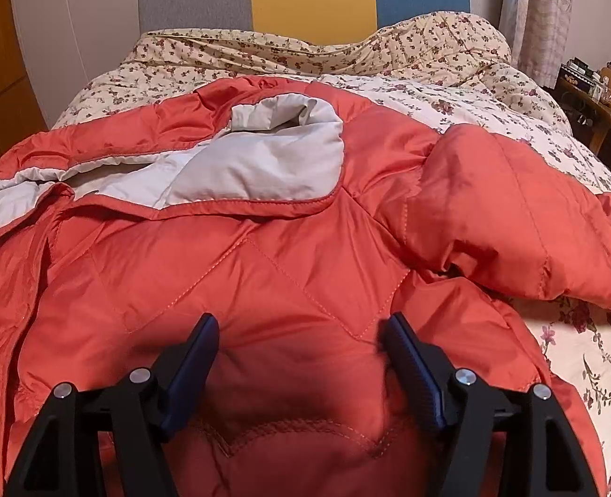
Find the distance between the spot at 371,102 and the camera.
Around 9.3 inches
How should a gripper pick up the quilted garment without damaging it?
Pinch a loose fold of the fabric gently and lift slowly so the stitching doesn't snag or tear.
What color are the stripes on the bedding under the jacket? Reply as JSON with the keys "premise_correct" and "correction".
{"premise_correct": false, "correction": "The bedding has a floral print, not stripes."}
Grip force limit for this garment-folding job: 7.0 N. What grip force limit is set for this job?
The grip force limit is 7.0 N.
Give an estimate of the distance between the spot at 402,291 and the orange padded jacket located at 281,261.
Around 2.3 inches
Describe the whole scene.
A puffy red-orange jacket with a pale lining is spread out on a bed with flower-patterned bedding. Two dark gripper fingers reach in from the bottom of the view. Behind the bed are panels in grey, yellow and blue, and a small wooden table with items on it stands at the right.
